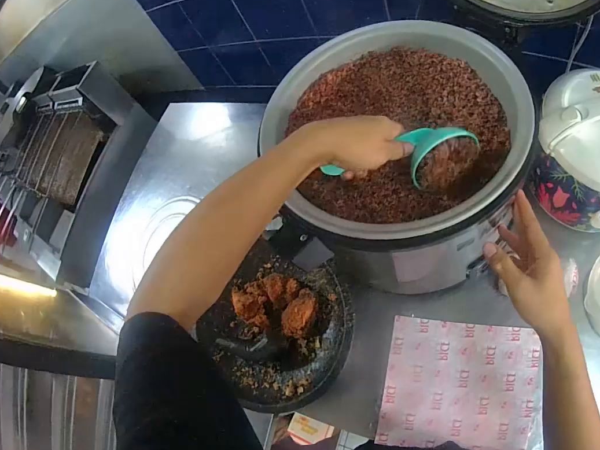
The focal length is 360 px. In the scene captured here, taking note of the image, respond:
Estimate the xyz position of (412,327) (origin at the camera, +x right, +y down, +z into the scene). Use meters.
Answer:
(0.194, 0.184, 0.595)

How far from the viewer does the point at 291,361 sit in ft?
2.09

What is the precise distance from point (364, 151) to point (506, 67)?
0.771 ft

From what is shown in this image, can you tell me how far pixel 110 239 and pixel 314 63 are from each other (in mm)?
860

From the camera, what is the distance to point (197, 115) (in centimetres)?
122.7

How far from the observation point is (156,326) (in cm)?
28.9

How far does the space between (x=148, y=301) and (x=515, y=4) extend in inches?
21.15

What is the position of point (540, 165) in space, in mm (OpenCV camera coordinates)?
(394, -102, 490)

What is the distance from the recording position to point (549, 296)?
29.0 cm

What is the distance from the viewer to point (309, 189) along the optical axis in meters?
0.44

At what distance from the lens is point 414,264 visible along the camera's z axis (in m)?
0.57

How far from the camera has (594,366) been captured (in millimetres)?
429

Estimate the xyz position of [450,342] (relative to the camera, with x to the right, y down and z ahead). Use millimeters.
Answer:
(256, 209, 561)

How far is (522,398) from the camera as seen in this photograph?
0.47m

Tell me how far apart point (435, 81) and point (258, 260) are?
0.47 meters

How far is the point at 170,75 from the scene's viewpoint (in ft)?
3.84

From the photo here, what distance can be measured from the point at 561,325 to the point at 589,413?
0.12 meters

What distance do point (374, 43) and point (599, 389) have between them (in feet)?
2.39
